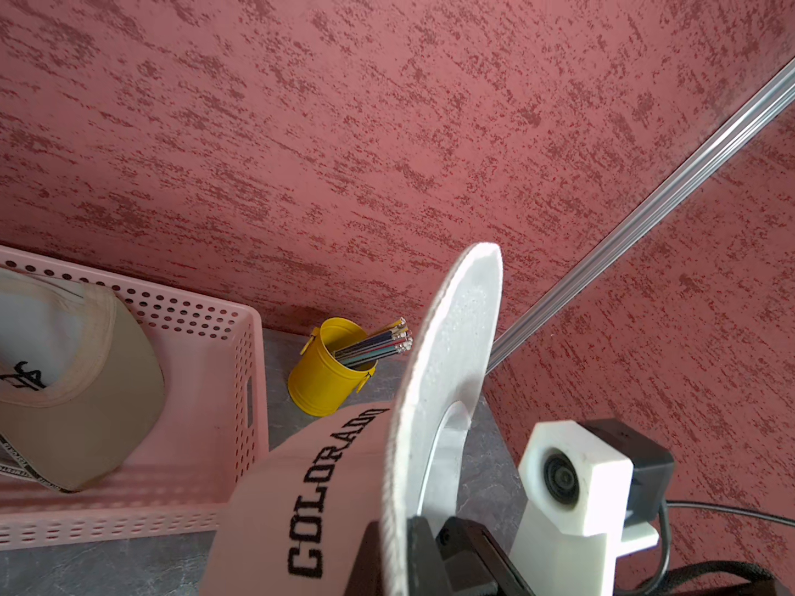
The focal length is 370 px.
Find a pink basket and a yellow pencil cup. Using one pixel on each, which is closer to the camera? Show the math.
Pink basket: at (186, 440), depth ≈ 43.6 cm
Yellow pencil cup: at (322, 382), depth ≈ 52.6 cm
Compare the depths: 43.6 < 52.6
Closer: pink basket
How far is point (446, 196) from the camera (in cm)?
55.2
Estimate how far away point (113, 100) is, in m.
0.359
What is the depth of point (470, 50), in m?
0.414
